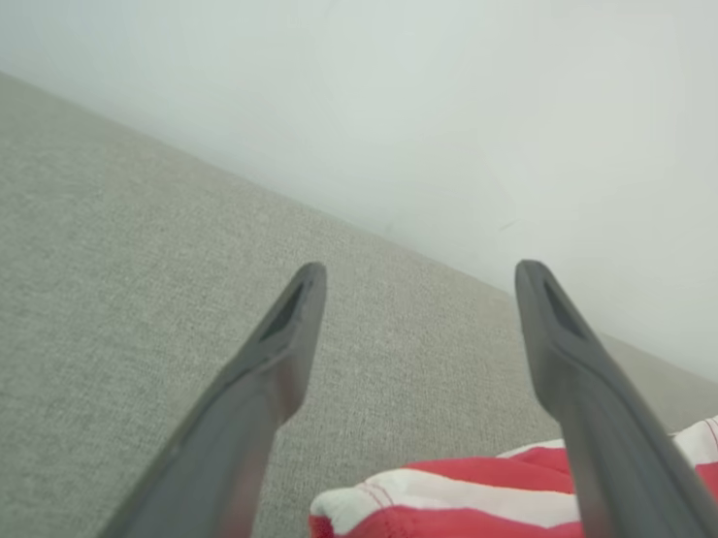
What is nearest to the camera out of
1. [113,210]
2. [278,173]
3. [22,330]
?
[22,330]

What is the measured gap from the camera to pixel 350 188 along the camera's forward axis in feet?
1.78

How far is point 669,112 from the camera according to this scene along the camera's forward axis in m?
0.46

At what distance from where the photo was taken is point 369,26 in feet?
1.47

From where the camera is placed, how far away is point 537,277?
9.6cm

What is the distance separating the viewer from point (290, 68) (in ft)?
1.56

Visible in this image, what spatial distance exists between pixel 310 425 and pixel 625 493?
16.9 centimetres

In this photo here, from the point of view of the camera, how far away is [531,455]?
0.23m

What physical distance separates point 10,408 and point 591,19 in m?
0.51

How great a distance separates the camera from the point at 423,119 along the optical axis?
491mm

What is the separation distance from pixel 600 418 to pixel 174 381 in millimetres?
178

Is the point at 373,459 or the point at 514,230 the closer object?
the point at 373,459

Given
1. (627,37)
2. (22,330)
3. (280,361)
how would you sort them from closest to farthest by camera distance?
(280,361), (22,330), (627,37)

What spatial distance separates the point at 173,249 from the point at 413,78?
31.5 centimetres

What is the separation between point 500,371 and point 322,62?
346 mm

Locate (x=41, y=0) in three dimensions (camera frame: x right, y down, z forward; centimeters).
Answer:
(-29.6, -25.2, 45.8)

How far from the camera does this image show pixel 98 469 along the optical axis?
168 mm

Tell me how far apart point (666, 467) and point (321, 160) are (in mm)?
498

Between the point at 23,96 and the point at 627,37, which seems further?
the point at 627,37

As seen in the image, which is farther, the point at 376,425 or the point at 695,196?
the point at 695,196

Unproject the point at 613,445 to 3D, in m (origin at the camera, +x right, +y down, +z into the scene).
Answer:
(0.037, 0.026, 0.064)

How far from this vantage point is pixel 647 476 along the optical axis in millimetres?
58

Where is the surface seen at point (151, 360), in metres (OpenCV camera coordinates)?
(-0.086, 0.038, 0.208)
